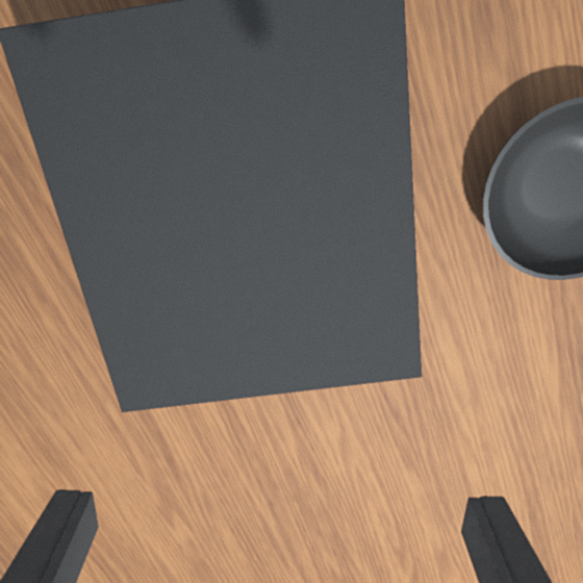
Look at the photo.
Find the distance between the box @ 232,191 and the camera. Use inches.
It's 11.0 in away.

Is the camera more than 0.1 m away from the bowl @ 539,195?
yes

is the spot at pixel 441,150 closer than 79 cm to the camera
yes

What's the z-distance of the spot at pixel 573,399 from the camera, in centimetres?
About 41.2 cm from the camera.

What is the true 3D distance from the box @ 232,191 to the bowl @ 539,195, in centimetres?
They're about 20.1 cm apart.

